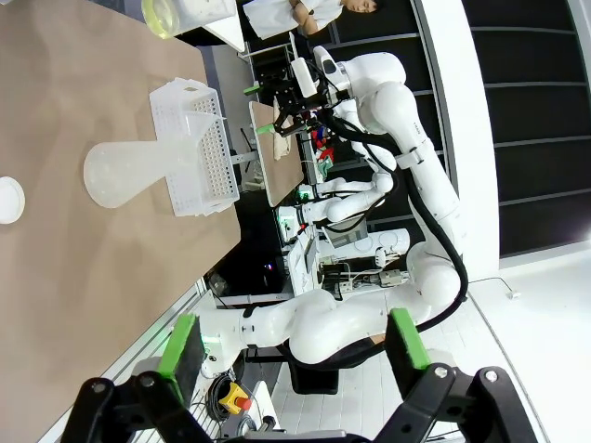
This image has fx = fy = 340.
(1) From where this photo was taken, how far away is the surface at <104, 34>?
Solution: Roughly 47.2 centimeters.
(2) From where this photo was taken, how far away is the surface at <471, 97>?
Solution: Roughly 409.5 centimeters.
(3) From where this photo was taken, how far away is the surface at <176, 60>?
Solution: Roughly 74.7 centimeters.
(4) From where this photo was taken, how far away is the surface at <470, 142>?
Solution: Roughly 426.7 centimeters.
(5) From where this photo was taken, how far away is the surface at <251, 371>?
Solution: Roughly 291.0 centimeters.
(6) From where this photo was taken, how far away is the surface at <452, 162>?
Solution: Roughly 446.1 centimeters.
